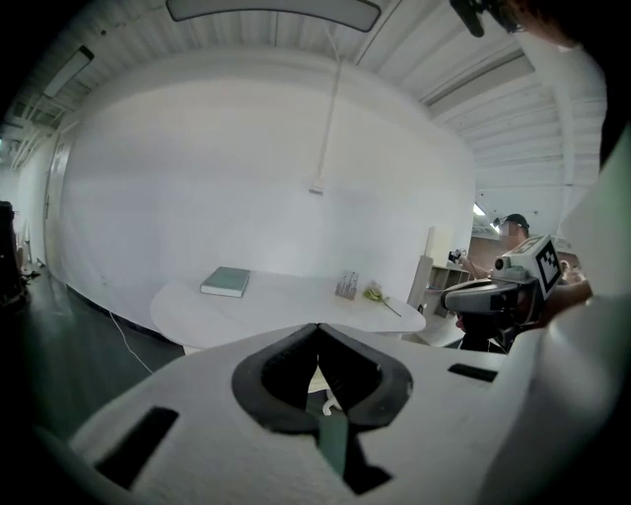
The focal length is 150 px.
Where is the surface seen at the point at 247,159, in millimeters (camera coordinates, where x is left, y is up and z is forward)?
(415, 566, 779)

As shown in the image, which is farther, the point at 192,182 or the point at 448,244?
the point at 448,244

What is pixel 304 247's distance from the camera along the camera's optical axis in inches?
37.06

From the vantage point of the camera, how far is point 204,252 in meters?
0.813

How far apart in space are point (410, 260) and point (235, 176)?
1.469 metres

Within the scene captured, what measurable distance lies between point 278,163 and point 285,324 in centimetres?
87.4

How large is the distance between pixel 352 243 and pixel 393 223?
0.387m

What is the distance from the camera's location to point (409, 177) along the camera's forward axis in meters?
1.033

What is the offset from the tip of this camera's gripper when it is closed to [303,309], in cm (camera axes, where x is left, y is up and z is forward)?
(5.9, -17.9, 46.7)

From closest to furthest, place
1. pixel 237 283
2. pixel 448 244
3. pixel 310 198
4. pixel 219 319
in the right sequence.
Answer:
pixel 219 319 → pixel 237 283 → pixel 310 198 → pixel 448 244

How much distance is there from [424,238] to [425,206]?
11.13 inches

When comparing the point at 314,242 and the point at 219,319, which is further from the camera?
the point at 314,242

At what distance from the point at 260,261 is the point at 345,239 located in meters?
0.574

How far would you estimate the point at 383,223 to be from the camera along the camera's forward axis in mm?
1039

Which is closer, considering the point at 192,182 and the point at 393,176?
the point at 192,182

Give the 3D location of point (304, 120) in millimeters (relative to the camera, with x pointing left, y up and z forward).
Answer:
(78, 874, 801)

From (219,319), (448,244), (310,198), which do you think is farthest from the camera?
(448,244)

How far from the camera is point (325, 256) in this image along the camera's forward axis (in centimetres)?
98.4

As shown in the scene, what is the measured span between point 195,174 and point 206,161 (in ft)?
0.346

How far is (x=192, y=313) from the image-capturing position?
37.9cm

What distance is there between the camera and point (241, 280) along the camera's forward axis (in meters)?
0.643

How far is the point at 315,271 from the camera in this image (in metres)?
0.987

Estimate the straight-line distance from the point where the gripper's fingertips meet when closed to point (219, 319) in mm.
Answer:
453

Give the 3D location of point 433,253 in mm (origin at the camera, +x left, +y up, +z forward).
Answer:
(-1085, -20, 1169)

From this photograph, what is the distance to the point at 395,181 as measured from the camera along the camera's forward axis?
1.010 meters

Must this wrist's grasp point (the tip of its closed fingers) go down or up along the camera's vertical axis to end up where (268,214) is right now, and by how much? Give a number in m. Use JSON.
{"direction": "up", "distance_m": 0.279}

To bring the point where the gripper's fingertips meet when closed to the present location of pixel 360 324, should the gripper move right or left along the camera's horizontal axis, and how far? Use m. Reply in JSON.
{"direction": "right", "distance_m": 0.164}
